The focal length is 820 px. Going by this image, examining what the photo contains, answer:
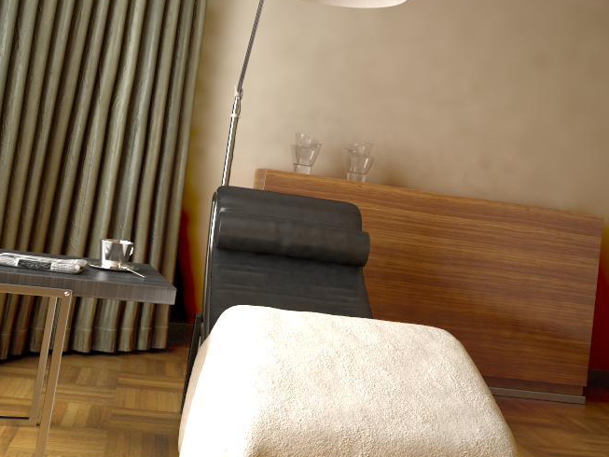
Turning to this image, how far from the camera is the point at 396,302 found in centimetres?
388

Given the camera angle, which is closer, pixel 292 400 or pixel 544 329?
pixel 292 400

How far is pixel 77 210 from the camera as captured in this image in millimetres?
3516

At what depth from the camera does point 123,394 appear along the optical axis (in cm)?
312

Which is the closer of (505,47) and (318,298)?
(318,298)

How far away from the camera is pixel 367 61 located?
4.23 metres

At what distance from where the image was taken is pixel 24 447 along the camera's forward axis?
2.43m

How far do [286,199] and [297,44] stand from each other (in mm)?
1254

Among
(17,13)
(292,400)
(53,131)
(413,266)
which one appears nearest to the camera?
(292,400)

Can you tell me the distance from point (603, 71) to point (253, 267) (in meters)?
2.56

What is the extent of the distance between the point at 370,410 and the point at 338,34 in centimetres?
278

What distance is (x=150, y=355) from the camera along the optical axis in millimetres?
3798

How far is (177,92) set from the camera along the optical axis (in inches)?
149

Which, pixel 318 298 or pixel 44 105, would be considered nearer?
pixel 318 298

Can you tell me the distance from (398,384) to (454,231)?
2.12 m

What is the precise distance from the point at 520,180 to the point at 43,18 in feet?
8.49

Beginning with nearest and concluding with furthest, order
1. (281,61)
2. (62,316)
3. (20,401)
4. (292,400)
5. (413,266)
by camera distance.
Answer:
(292,400)
(62,316)
(20,401)
(413,266)
(281,61)

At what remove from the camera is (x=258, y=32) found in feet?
13.5

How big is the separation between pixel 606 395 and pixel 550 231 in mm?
986

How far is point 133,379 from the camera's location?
335cm

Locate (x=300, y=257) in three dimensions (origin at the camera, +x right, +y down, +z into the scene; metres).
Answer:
(-0.01, 0.10, 3.04)

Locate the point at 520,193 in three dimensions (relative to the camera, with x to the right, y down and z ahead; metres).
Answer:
(1.16, -0.19, 4.42)

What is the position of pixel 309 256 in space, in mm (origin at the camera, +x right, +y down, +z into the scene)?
(17, 100, 3035)
